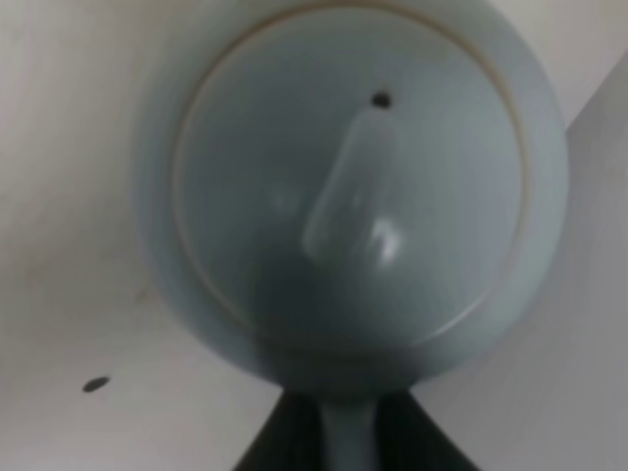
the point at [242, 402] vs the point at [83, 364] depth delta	3.6 inches
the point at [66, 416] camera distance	9.5 inches
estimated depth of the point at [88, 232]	7.4 inches
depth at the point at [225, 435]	12.9 inches
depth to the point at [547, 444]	13.5 inches
